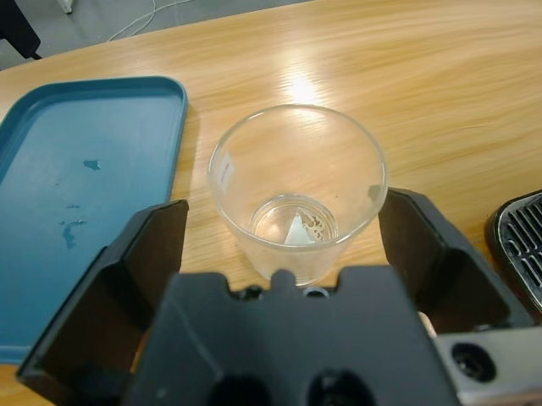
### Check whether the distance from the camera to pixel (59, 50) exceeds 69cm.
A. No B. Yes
B

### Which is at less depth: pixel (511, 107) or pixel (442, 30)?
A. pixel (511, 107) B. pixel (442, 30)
A

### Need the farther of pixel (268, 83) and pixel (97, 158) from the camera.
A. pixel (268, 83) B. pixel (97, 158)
A

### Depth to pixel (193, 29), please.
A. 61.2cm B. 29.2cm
B

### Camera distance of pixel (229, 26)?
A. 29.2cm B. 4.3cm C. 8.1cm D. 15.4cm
A

